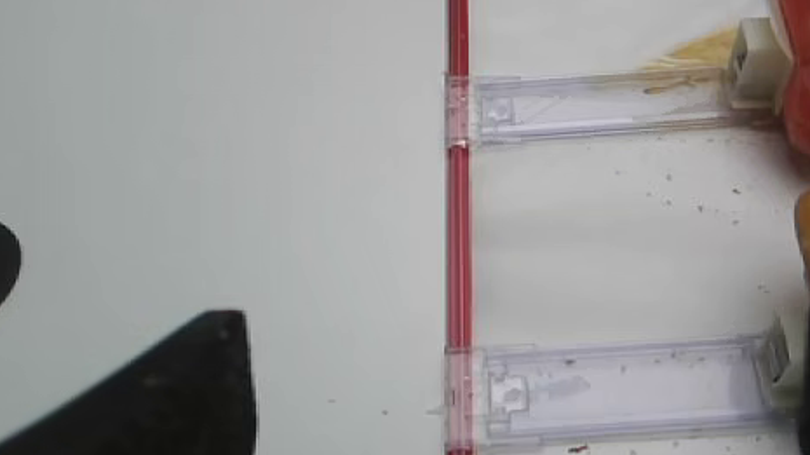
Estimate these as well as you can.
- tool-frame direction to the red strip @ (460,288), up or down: down
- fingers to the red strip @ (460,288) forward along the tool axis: 21.2 centimetres
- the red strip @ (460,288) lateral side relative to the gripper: left
